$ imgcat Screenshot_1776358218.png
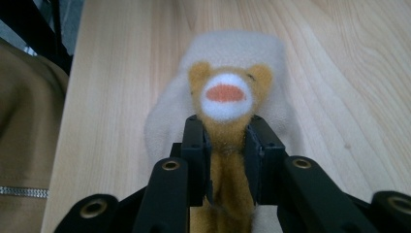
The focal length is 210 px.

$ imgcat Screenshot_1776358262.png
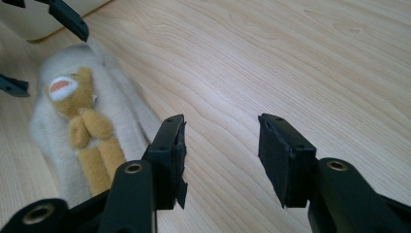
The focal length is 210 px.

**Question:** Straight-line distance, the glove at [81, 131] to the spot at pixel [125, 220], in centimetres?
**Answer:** 14.7 cm.

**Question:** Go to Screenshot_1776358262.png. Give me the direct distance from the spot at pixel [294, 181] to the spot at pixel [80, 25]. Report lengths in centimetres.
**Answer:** 23.0 cm.

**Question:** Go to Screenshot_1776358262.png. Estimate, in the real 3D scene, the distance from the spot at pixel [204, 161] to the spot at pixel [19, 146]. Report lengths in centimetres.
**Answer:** 19.9 cm.

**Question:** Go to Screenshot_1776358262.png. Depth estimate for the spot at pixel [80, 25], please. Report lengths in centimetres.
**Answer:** 20.5 cm.

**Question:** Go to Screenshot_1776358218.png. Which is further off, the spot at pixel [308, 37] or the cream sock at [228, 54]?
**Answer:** The spot at pixel [308, 37].

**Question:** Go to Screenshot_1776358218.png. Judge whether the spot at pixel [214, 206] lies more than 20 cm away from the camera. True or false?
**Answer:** False.

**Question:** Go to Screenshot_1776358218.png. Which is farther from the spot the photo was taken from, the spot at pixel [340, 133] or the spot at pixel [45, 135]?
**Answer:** The spot at pixel [45, 135].

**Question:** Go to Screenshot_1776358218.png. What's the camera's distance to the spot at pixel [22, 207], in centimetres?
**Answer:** 18.3 cm.

